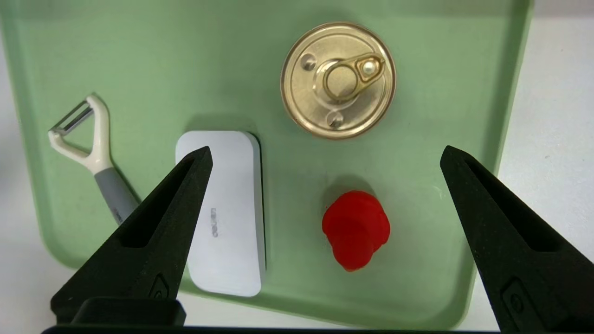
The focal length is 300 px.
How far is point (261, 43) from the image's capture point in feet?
0.694

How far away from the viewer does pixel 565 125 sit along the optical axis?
0.606 ft

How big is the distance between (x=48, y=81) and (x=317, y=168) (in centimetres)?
24.5

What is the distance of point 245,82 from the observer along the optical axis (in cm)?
22.0

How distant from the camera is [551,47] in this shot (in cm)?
17.8

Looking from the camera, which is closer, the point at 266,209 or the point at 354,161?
the point at 354,161

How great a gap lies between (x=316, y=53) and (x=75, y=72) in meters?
0.213

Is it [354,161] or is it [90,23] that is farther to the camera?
[90,23]

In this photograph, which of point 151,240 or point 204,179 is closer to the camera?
point 151,240

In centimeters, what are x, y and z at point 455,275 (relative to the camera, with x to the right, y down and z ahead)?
(11.5, 7.8, 21.9)

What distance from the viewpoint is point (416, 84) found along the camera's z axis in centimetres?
19.6

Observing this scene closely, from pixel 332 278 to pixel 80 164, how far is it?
247 mm

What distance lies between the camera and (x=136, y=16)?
0.227 m

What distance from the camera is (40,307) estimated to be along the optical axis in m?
0.334

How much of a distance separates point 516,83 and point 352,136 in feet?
0.344

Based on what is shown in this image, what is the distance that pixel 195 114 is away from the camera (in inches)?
9.26

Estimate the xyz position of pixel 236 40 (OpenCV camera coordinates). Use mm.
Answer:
(-45, -92, 215)

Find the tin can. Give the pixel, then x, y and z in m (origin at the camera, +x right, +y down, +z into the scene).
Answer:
(338, 80), at (0.023, -0.051, 0.173)
